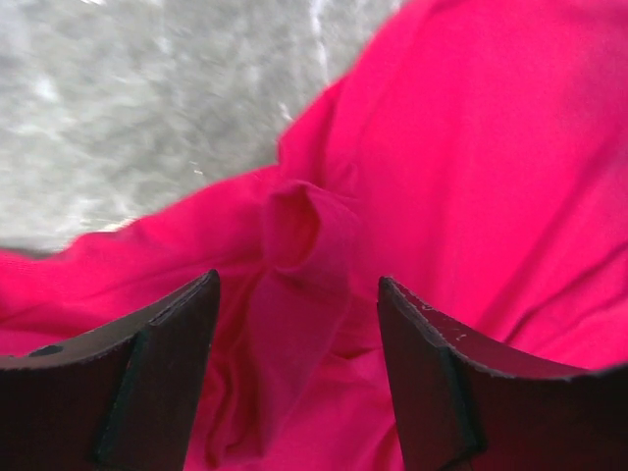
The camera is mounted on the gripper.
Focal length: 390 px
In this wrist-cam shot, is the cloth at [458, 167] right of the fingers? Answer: yep
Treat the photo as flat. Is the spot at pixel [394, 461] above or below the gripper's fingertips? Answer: below
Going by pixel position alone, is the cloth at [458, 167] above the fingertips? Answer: yep
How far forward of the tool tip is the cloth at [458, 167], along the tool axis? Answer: 8.9cm
